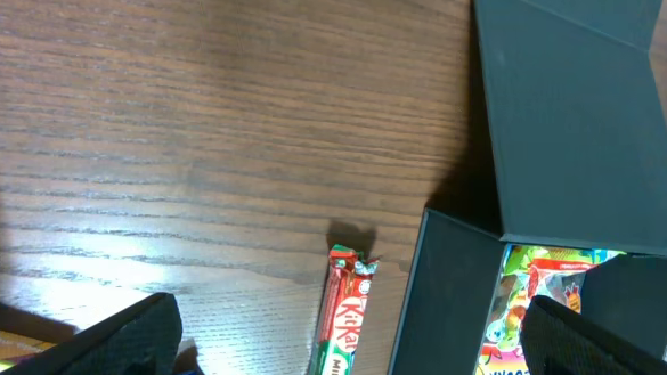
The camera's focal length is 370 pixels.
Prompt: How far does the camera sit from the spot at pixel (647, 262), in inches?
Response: About 11.5 in

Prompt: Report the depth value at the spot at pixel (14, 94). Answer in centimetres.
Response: About 18.7 cm

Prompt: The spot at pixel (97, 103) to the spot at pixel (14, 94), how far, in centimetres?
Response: About 3.5 cm

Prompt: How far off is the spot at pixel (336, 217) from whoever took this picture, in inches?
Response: About 10.0 in

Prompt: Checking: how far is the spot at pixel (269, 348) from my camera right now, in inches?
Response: About 10.2 in

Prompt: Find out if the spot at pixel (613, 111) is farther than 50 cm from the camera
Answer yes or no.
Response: No

